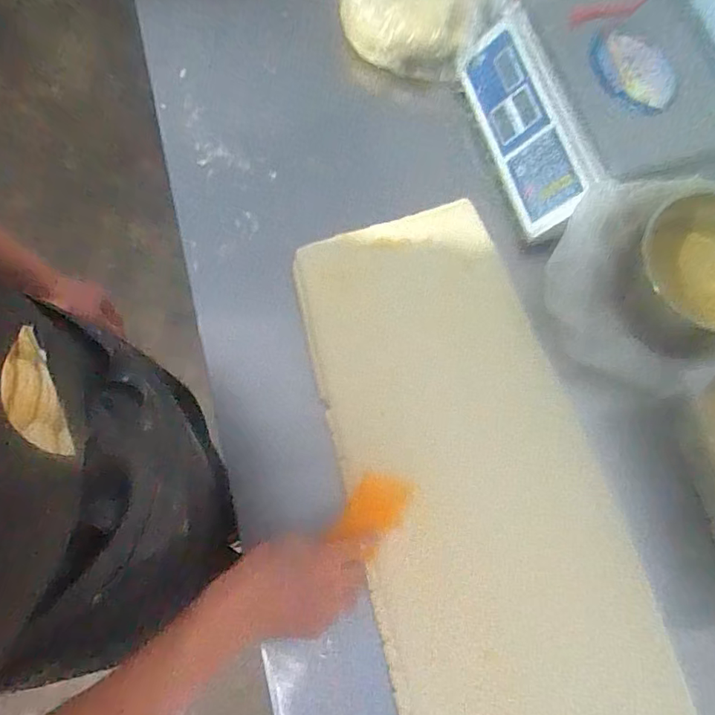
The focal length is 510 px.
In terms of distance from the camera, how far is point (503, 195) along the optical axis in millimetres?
772

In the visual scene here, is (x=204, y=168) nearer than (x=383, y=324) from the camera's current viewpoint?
No

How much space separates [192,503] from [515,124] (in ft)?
2.223

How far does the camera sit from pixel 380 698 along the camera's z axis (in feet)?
1.785

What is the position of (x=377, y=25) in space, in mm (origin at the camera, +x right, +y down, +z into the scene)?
(35, -513, 842)

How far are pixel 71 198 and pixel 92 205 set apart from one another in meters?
0.081

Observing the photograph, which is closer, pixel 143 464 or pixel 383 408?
pixel 143 464

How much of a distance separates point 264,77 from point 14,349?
783 millimetres

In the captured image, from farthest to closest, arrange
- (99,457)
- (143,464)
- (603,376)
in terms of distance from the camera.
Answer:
(603,376) → (143,464) → (99,457)

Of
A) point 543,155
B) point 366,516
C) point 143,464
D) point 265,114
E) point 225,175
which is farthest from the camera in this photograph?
point 265,114

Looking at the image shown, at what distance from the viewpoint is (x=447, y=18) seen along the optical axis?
2.699 ft

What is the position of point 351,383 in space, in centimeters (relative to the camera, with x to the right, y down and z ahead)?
(-0.6, 4.0, 71.2)

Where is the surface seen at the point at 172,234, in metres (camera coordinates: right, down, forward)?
(-0.602, -0.395, 1.749)

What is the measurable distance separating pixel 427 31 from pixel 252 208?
384 mm

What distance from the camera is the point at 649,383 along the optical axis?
63.2cm

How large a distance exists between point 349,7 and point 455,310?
0.526 metres

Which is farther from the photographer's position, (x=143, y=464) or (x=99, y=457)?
(x=143, y=464)

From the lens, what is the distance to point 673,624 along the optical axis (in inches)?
23.27

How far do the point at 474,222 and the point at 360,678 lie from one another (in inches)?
24.49

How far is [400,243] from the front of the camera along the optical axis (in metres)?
0.738

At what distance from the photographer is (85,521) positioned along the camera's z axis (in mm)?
369

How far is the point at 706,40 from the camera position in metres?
0.743

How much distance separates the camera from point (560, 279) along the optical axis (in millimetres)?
657
